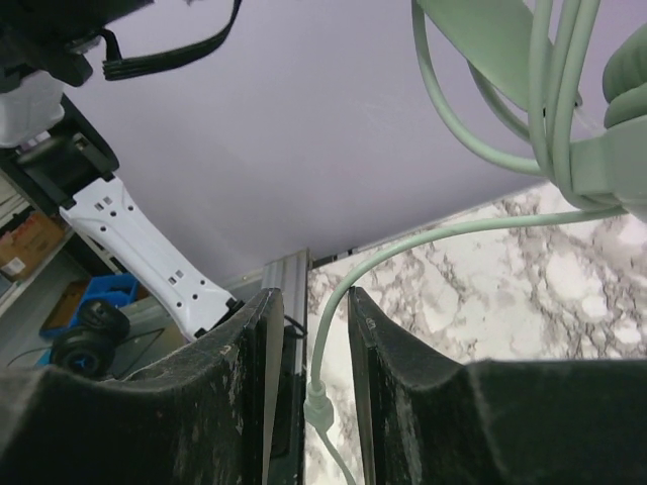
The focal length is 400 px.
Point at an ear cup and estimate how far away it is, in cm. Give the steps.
Location: (82, 351)
Endpoints: (55, 340), (111, 362)
Size in pixels = sqrt((111 - 55)^2 + (362 - 340)^2) = 60 px
Physical size ≈ 10.0 cm
Depth = focal length * physical size / size in pixels = 400 * 10.0 / 60 = 66.7 cm
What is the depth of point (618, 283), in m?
0.440
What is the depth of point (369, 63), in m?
0.569
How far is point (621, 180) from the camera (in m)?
0.096
